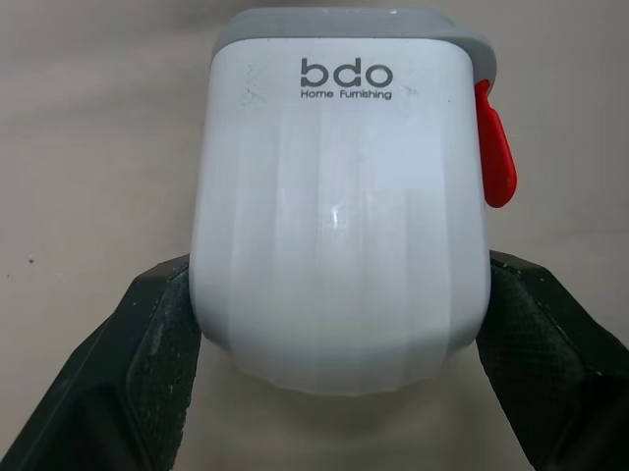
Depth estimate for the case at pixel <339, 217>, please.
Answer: 0.072 m
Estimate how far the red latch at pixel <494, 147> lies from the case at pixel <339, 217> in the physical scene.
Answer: 0.046 m
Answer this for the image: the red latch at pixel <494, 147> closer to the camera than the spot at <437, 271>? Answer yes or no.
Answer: no
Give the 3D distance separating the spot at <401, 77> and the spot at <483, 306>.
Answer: 0.050 m
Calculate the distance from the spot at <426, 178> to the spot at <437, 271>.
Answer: 0.019 m
